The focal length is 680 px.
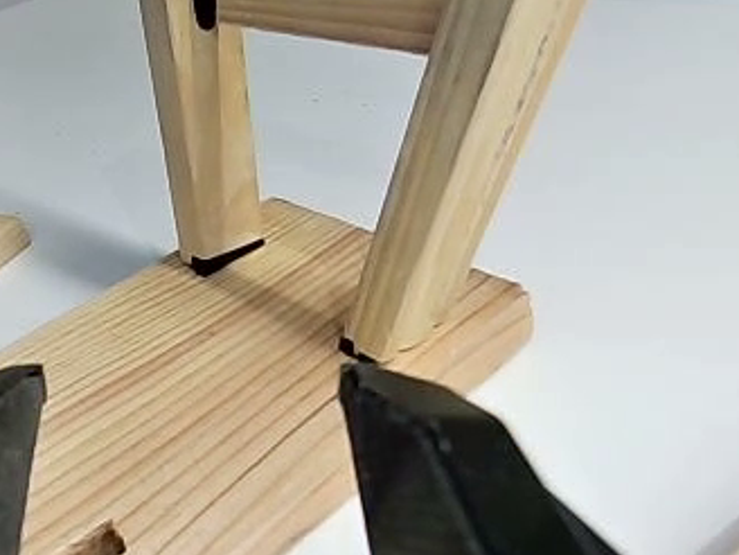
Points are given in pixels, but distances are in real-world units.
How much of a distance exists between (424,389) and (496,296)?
17.4 centimetres

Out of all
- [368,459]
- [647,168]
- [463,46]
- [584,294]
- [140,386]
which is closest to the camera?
[368,459]

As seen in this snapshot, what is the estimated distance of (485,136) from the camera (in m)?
0.191

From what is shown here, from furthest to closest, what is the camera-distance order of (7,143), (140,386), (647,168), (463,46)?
(7,143)
(647,168)
(140,386)
(463,46)

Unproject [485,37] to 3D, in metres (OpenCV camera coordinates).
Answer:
(0.026, -0.055, 0.176)

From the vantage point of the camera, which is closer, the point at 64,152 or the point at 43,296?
the point at 43,296

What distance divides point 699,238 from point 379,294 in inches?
6.73

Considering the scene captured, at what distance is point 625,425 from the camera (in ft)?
0.793

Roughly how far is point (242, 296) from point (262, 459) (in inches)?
3.35

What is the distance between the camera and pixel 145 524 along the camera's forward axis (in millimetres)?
180

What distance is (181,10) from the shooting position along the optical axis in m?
0.245

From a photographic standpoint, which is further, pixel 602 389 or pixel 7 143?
pixel 7 143

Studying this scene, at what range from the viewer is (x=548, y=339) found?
279 mm

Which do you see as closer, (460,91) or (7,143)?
(460,91)

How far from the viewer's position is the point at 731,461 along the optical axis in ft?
0.753

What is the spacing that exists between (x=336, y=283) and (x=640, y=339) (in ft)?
0.366

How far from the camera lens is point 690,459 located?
0.755 feet

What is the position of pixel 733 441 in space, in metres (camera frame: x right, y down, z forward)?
(0.109, 0.051, 0.236)

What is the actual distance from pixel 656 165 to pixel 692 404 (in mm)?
169

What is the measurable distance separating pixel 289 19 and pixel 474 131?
0.079 metres

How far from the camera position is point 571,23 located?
18.7 centimetres

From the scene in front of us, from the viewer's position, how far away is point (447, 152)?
193 mm

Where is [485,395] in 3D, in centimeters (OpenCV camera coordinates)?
(4.0, 4.2, 25.4)
